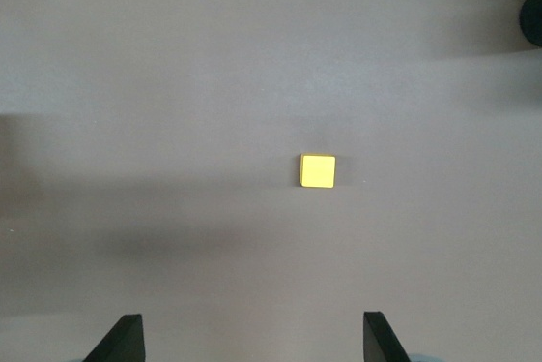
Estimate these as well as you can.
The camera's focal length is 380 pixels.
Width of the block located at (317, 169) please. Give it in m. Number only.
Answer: 0.06
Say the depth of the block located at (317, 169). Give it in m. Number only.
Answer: 0.59
